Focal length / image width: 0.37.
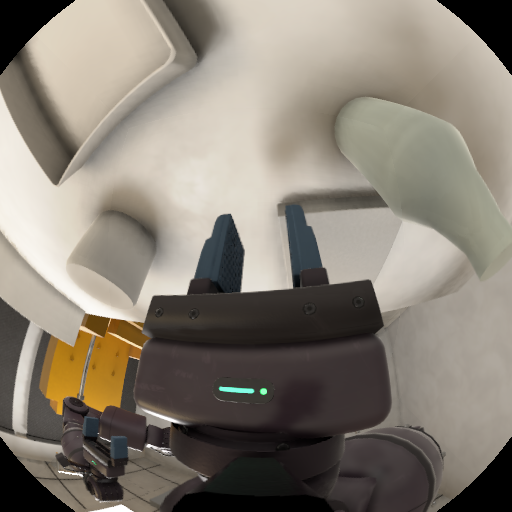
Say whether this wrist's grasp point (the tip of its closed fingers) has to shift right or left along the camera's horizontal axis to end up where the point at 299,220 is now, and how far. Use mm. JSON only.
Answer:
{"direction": "right", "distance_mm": 19}

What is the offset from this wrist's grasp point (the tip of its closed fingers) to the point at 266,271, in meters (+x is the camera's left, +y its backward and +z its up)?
(-0.011, -0.143, -0.040)

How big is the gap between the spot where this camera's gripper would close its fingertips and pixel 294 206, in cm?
3.0

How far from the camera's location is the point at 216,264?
0.092m

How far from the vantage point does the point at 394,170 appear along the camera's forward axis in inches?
2.49

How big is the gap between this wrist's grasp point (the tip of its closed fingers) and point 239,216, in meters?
0.076

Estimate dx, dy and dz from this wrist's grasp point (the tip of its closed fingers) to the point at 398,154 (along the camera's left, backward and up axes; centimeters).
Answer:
(-5.8, 7.2, 2.7)

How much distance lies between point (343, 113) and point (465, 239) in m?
0.121

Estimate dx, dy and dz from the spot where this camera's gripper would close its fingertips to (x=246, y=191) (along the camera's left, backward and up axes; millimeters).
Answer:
(14, -45, 44)

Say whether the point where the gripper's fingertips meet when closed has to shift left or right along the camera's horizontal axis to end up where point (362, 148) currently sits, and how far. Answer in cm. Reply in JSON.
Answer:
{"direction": "right", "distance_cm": 5.8}

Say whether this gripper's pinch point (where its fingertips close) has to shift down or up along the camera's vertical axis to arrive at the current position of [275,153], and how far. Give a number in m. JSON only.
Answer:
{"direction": "up", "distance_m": 0.070}

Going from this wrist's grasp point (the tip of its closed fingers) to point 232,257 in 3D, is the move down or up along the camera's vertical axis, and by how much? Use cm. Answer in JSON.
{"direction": "down", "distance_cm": 1.9}

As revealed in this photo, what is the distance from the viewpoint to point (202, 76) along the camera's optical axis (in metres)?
0.091

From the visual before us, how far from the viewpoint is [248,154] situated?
0.146 meters

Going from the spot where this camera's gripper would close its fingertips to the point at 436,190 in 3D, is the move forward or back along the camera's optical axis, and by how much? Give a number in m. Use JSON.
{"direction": "back", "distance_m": 0.081}

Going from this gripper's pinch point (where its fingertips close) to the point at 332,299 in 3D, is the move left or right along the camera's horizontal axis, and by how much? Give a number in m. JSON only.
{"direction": "right", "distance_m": 0.022}

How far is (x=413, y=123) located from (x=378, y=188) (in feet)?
0.143

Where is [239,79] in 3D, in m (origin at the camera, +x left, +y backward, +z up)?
(0.012, -0.095, 0.130)

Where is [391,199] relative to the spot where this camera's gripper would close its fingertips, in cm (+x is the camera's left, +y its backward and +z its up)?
(-6.4, 5.5, 1.1)
